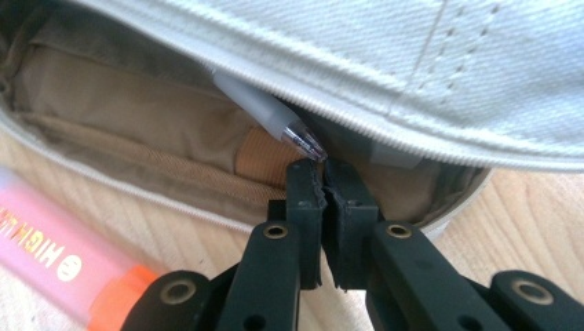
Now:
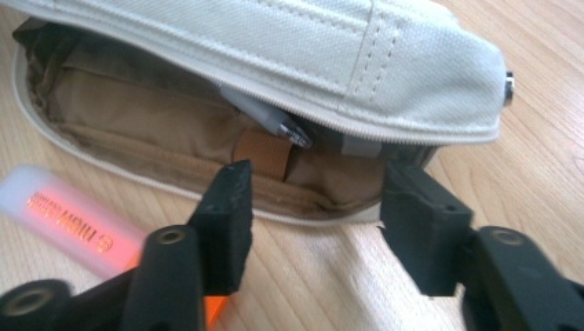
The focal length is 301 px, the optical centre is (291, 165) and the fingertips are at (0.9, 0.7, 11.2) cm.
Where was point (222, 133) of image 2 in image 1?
[223, 131]
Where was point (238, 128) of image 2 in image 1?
[243, 127]
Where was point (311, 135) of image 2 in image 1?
[328, 146]
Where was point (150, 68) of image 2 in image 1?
[137, 48]
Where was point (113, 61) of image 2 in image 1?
[93, 38]
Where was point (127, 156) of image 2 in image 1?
[105, 156]
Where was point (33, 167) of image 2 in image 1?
out of view
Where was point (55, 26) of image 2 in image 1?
out of view
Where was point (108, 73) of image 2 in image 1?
[86, 54]
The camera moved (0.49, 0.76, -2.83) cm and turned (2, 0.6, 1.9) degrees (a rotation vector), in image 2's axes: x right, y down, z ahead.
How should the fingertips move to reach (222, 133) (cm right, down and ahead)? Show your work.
Match in image 1: (223, 131)
Lens distortion: small
With the camera's turn undone = (223, 131) rotated by (-2, -0.6, -1.9) degrees = (219, 144)
Disparity in y = 144 - 133 = 11 px
Pixels from centre = 144 - 165 = -21 px
Depth = (focal length * move down - pixels from centre * move ahead) / disparity = (301 * 0.76 - (-21) * (-2.83)) / 11 = (228.76 - 59.43) / 11 = 169.33 / 11 = 15.4 cm
Right of the camera = (x - centre x) * depth / focal length = (222 - 291) * 15.4 / 301 = -3.5 cm
Down from the camera = (y - centre y) * depth / focal length = (133 - 165) * 15.4 / 301 = -1.6 cm
Offset = (right, down, depth) - fingertips = (-3.5, -1.6, 15.4) - (0.9, 0.7, 11.2) = (-4.4, -2.3, 4.2) cm
Between the fingers? no
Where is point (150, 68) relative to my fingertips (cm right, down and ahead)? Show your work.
Match in image 1: (137, 48)
Lens distortion: small
With the camera's turn undone = (137, 48) rotated by (-2, -0.6, -1.9) degrees = (131, 64)
Disparity in x = 131 - 150 = -19 px
Pixels from centre = 131 - 291 = -160 px
Depth = (focal length * move right - pixels from centre * move ahead) / disparity = (301 * 0.49 - (-160) * (-2.83)) / (-19) = (147.49 - 452.8) / (-19) = -305.31 / (-19) = 16.1 cm
Right of the camera = (x - centre x) * depth / focal length = (150 - 291) * 16.1 / 301 = -7.5 cm
Down from the camera = (y - centre y) * depth / focal length = (68 - 165) * 16.1 / 301 = -5.2 cm
Offset = (right, down, depth) - fingertips = (-7.5, -5.2, 16.1) - (0.9, 0.7, 11.2) = (-8.4, -5.9, 4.9) cm
Between the fingers? no
